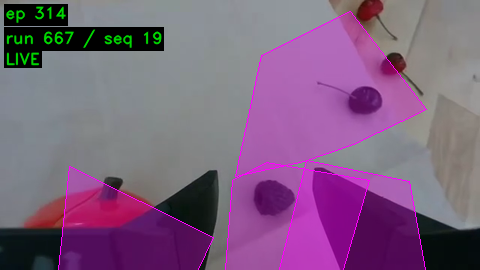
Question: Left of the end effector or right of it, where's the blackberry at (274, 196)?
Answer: My answer: right.

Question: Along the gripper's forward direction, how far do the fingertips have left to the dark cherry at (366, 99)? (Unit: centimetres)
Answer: 10.3 centimetres along the approach axis.

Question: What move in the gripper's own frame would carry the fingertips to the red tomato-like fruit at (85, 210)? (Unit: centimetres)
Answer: Estimate: 8.5 centimetres left, 1.6 centimetres down and 0.1 centimetres back.

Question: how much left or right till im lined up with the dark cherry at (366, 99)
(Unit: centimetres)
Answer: Best guess: 9.2 centimetres right.

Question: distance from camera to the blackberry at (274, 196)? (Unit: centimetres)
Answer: 16.2 centimetres, roughly.

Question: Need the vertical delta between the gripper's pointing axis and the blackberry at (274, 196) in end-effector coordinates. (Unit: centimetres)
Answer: Target offset 3.7 centimetres down.

